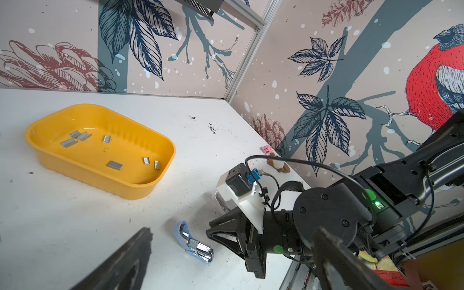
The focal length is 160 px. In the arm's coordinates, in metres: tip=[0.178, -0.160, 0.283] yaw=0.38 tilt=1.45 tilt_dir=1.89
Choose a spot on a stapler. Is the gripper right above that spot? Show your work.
Stapler: pixel (194, 244)
Where the gripper would land: below the picture
Offset right in the picture ≈ 0.050 m
Offset up in the picture ≈ 0.114 m
Picture right, in the arm's axes = (cos(yaw), sin(yaw)) = (cos(0.38), sin(0.38)) = (0.929, 0.371)
Picture up, in the arm's axes = (-sin(yaw), cos(yaw)) = (-0.371, 0.929)
Move = offset right × picture right + offset up × picture up = 0.050 × (0.929, 0.371) + 0.114 × (-0.371, 0.929) = (0.004, 0.124) m
Goal = tip + move = (0.178, -0.160) + (0.004, 0.124) = (0.182, -0.036) m
Length of the move = √(0.004² + 0.124²) = 0.124 m
Lined up (within 0.02 m)? 0.124 ≥ 0.02, so no
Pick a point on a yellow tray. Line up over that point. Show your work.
Yellow tray: pixel (148, 189)
Where the gripper would land: below the picture
Offset right in the picture ≈ -0.072 m
Offset up in the picture ≈ 0.177 m
Picture right, in the arm's axes = (cos(yaw), sin(yaw)) = (cos(0.38), sin(0.38)) = (0.929, 0.371)
Picture up, in the arm's axes = (-sin(yaw), cos(yaw)) = (-0.371, 0.929)
Move = offset right × picture right + offset up × picture up = -0.072 × (0.929, 0.371) + 0.177 × (-0.371, 0.929) = (-0.133, 0.138) m
Goal = tip + move = (0.178, -0.160) + (-0.133, 0.138) = (0.045, -0.022) m
Length of the move = √((-0.133)² + 0.138²) = 0.192 m
Already lined up (within 0.02 m)? 0.192 ≥ 0.02, so no
